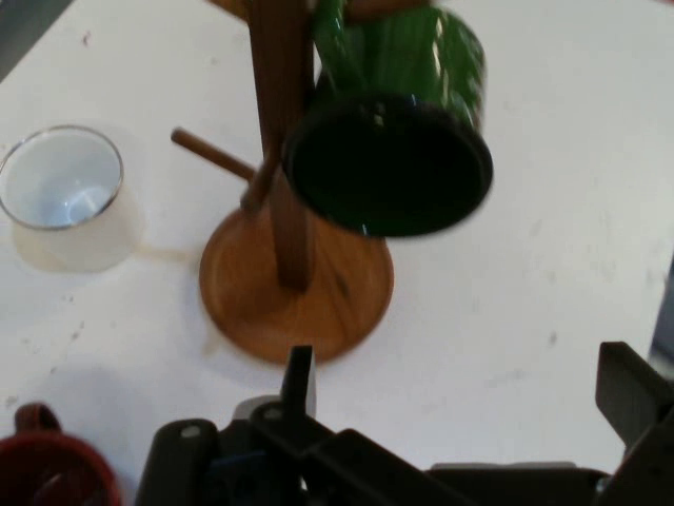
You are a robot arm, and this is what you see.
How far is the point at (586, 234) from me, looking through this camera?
52.9 centimetres
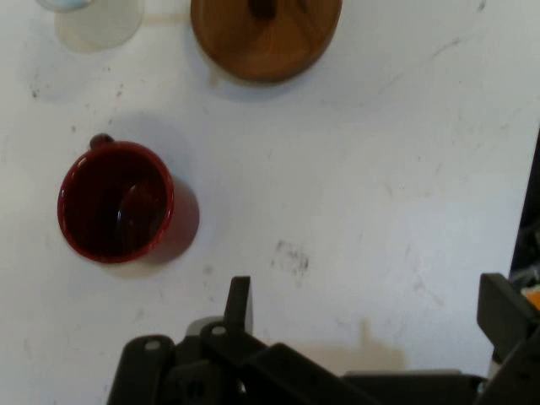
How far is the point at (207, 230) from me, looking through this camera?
48.0 centimetres
